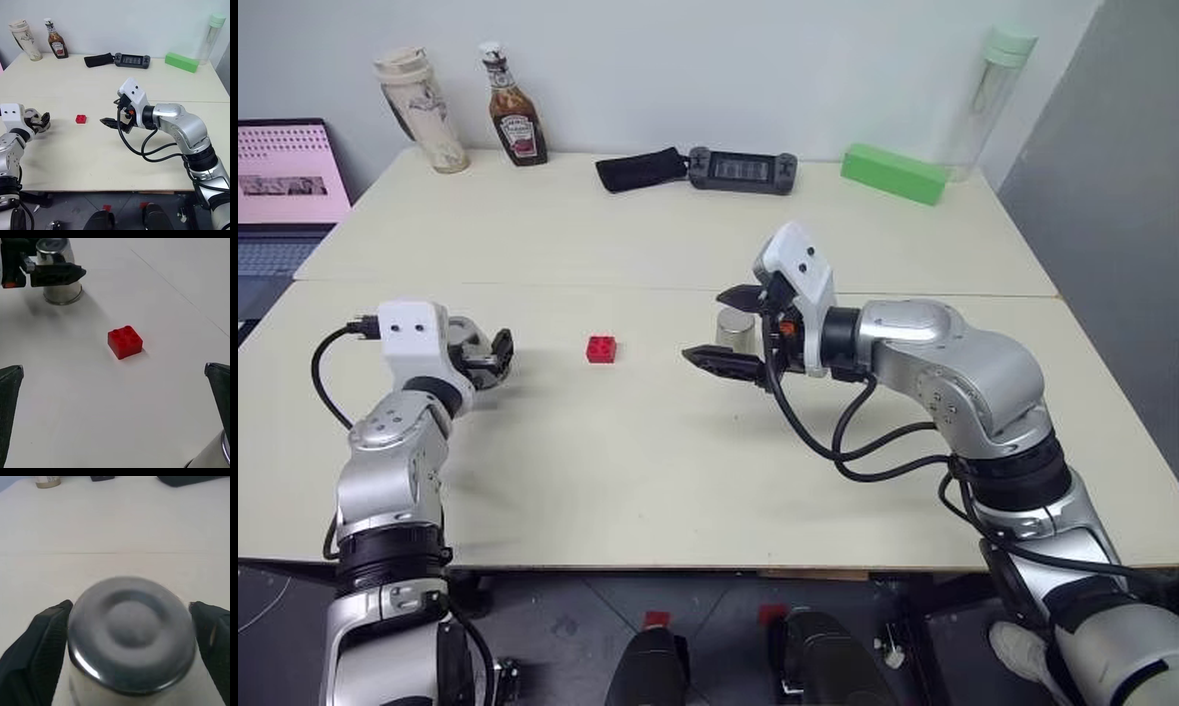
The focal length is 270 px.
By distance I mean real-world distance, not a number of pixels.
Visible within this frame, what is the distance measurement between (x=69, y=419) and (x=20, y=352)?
109mm

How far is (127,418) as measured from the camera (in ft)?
0.87

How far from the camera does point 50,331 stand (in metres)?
0.34

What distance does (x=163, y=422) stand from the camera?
0.27 meters

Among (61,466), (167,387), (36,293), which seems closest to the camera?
(61,466)

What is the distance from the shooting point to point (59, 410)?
10.45 inches

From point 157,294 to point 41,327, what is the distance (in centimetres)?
18.0

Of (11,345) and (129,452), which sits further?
(11,345)

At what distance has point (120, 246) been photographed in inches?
20.19

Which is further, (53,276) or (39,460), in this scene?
(53,276)

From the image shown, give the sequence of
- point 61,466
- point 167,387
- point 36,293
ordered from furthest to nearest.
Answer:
1. point 36,293
2. point 167,387
3. point 61,466

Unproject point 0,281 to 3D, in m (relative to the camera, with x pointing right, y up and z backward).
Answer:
(-0.139, 0.088, -0.316)

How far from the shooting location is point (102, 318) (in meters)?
0.37

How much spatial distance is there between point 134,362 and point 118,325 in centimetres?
6.5

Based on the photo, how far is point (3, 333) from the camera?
1.095 ft

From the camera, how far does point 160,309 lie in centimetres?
38.6

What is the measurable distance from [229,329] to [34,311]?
0.26 m

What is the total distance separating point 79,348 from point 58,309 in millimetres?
84

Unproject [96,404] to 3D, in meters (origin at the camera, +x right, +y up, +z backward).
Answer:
(-0.019, -0.052, -0.273)

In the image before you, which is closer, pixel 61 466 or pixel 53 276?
pixel 61 466

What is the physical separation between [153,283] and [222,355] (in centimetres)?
16.4

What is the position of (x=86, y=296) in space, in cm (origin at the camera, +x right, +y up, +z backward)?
(-4.3, 8.5, -40.0)

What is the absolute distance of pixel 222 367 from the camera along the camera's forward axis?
0.323ft
